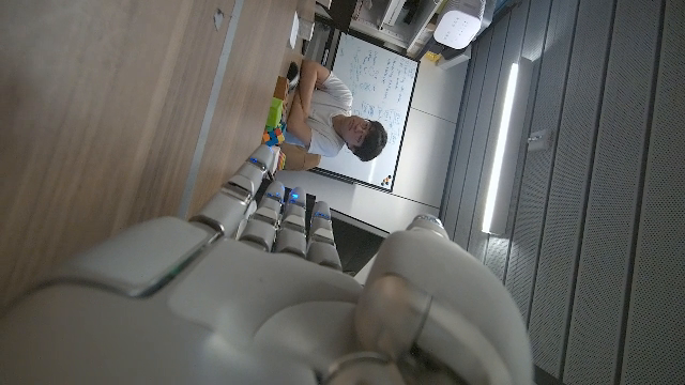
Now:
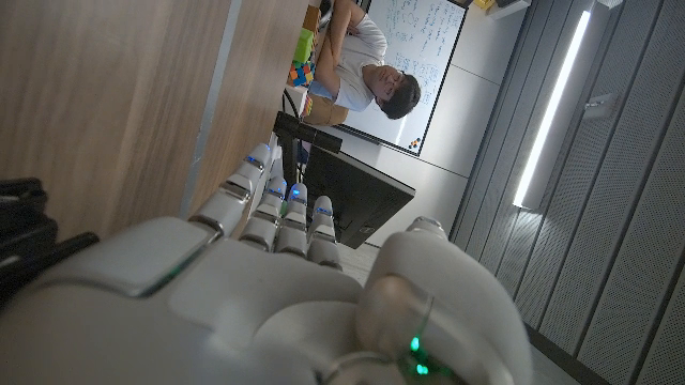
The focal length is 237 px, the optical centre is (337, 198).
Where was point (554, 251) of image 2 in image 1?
[525, 274]
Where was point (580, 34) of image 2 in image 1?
[513, 82]
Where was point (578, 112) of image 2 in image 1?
[523, 146]
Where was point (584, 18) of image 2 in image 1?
[514, 69]
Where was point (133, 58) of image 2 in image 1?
[114, 196]
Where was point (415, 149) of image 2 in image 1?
[388, 185]
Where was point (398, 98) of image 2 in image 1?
[368, 143]
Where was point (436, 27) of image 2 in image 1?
[394, 77]
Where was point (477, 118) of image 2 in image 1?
[440, 153]
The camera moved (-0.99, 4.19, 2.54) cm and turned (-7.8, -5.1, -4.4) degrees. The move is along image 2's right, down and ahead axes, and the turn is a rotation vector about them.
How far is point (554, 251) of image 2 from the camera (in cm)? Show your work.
Match in image 1: (525, 274)
Lens distortion: small
Without the rotation = (525, 274) rotated by (7.8, 5.1, 4.4) degrees = (548, 259)
Parallax in y = 259 - 251 = 8 px, too small to triangulate
Depth: about 139.4 cm
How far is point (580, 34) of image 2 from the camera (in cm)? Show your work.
Match in image 1: (513, 82)
Lens distortion: small, but non-square pixels can throw off triangulation
Depth: about 149.0 cm
